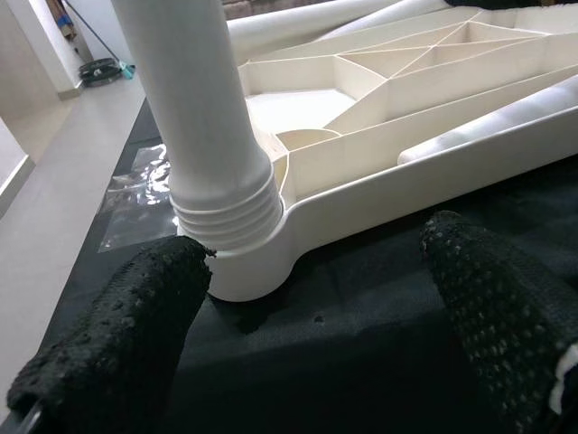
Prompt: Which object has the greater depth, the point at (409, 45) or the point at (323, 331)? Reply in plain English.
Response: The more distant is the point at (409, 45).

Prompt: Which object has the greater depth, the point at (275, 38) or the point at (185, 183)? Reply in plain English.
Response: The more distant is the point at (275, 38).

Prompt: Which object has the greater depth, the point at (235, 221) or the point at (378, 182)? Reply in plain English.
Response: The more distant is the point at (378, 182).

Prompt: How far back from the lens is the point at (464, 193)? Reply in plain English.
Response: Depth: 20.9 centimetres.

